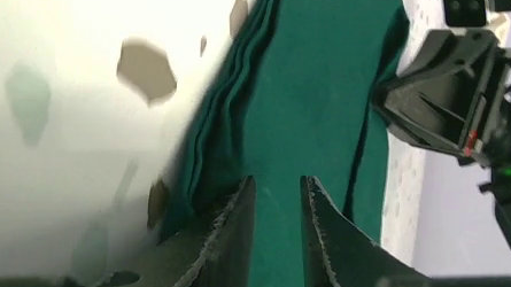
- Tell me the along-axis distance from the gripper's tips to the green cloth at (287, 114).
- About 3.2 cm.
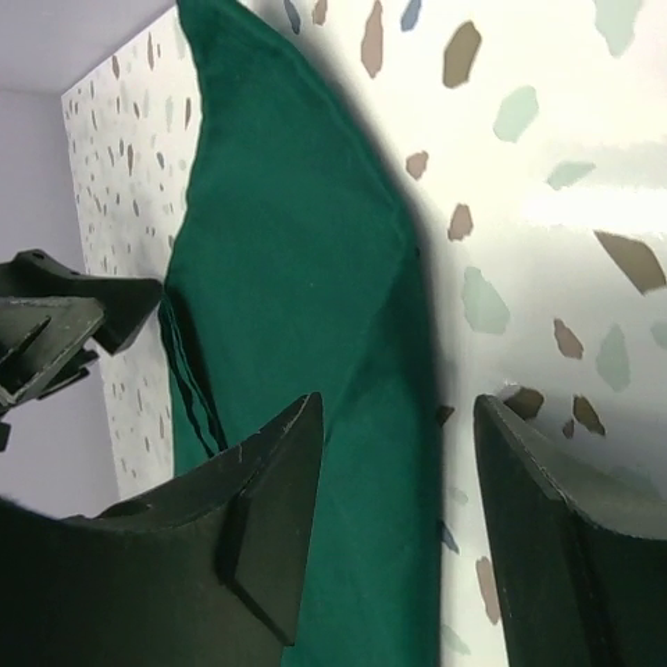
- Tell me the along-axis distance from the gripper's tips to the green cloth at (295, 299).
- About 7.5 cm.
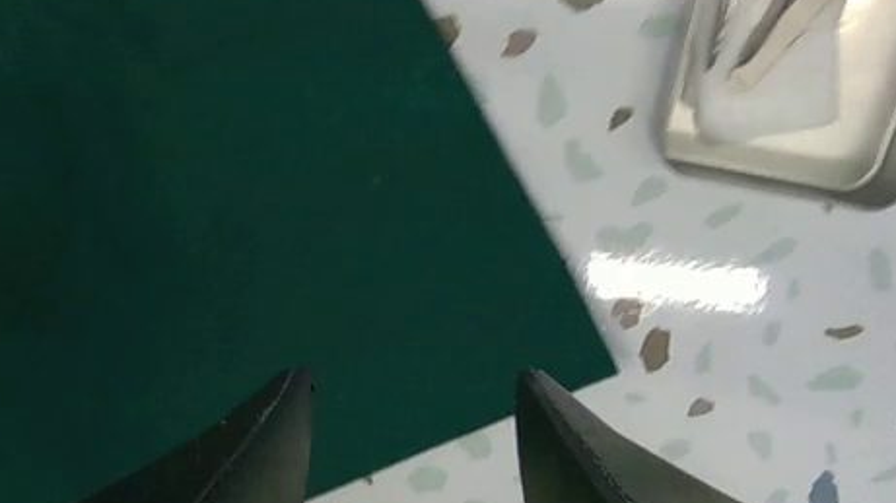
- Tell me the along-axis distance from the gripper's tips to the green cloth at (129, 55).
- About 19.2 cm.
